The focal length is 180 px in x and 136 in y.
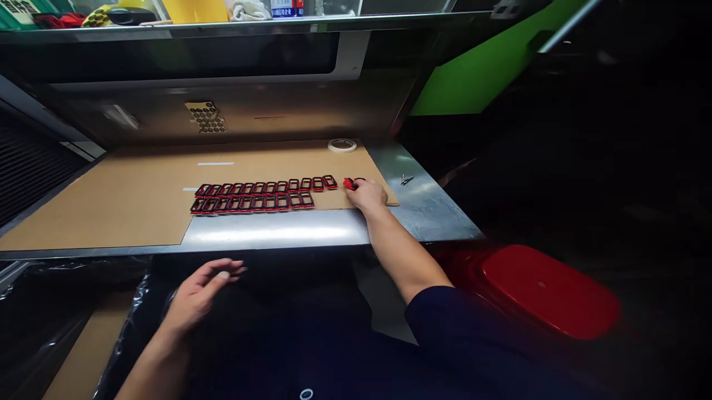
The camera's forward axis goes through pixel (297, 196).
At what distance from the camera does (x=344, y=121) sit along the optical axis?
0.646 m

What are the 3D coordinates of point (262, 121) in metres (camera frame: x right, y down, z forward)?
(-0.128, -0.360, 0.640)

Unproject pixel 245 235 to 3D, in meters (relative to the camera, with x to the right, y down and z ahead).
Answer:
(-0.127, 0.126, 0.423)

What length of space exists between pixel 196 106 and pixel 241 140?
0.612 ft

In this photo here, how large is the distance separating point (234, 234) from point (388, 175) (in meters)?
0.507

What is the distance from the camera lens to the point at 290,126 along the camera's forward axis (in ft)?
2.150

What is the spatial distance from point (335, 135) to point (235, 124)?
380 millimetres

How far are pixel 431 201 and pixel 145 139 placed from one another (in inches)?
38.69

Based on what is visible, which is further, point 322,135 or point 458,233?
point 322,135

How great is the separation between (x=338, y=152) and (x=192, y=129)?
55.6 cm

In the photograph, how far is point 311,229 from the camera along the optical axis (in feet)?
1.407

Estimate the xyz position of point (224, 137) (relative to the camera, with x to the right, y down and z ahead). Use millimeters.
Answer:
(-277, -300, 669)

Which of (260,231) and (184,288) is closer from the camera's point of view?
(184,288)

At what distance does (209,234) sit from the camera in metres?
0.427

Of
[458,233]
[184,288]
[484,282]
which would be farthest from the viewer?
[484,282]

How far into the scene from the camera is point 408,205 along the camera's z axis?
1.567ft

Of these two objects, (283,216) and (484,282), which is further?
(484,282)

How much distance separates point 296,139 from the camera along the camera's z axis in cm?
69.4

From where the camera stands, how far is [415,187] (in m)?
0.517

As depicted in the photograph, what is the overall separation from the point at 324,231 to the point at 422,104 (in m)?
0.623

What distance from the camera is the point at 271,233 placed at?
16.73 inches

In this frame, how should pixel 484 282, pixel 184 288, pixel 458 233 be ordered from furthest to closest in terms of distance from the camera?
pixel 484 282 → pixel 458 233 → pixel 184 288

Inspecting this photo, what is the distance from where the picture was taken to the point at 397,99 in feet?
1.852
